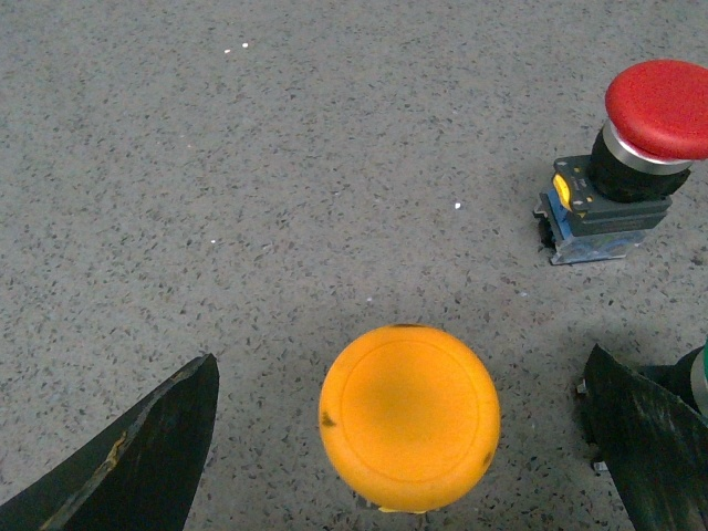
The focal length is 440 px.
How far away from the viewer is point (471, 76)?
24.8 cm

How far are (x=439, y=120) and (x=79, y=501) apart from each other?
22.1cm

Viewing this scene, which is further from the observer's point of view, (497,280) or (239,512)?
(497,280)

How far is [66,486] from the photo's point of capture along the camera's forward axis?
6.3 centimetres

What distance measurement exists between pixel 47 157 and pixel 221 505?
0.651 feet

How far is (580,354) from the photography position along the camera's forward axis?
168 millimetres

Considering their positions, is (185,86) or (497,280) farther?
(185,86)

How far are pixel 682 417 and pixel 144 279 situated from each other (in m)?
0.189

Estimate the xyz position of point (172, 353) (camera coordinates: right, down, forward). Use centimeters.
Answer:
(-7.2, 3.2, 17.4)

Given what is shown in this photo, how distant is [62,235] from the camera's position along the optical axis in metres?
0.204

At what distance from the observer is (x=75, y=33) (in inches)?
11.13

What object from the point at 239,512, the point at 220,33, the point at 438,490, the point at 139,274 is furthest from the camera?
the point at 220,33

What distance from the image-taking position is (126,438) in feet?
0.233

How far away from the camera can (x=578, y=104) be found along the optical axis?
0.233m

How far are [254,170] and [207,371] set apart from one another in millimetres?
147

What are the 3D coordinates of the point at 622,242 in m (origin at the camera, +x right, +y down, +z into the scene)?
(0.107, -0.012, 0.174)

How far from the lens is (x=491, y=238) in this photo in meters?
0.195

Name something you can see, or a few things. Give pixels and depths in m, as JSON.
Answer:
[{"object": "red button", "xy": [662, 108], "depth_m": 0.129}, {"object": "yellow button", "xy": [408, 417], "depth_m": 0.088}]
